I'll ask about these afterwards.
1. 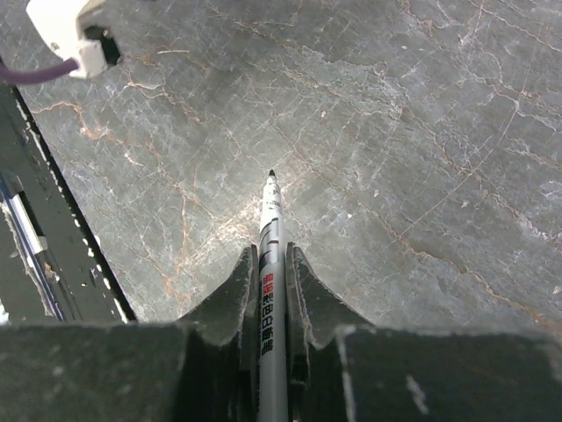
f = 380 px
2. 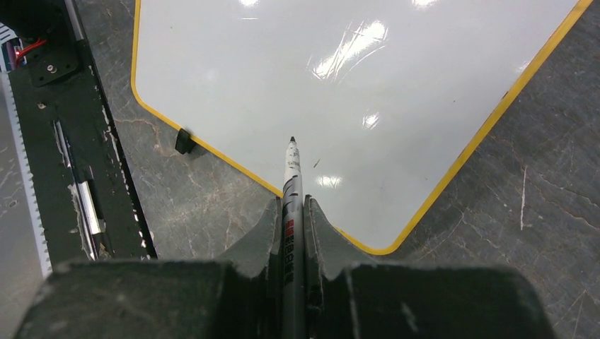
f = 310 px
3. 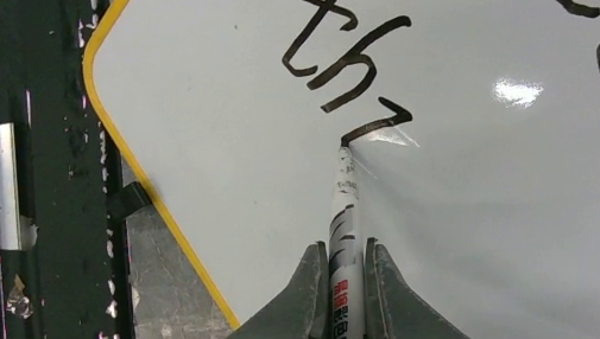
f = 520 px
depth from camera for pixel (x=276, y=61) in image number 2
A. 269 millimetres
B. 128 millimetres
A
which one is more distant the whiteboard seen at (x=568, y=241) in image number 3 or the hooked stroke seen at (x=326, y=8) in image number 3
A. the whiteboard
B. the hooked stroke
B
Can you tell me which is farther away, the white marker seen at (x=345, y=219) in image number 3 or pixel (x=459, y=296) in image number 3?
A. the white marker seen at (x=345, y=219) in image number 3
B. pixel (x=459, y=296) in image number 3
B
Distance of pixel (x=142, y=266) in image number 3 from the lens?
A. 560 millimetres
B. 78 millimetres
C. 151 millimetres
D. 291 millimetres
D
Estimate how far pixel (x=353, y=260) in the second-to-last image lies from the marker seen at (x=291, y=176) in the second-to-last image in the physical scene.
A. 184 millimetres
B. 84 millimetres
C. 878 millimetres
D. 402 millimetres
B
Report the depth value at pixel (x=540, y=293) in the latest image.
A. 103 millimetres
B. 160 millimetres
B
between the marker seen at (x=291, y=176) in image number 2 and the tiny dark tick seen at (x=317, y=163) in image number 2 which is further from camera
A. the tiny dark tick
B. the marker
A
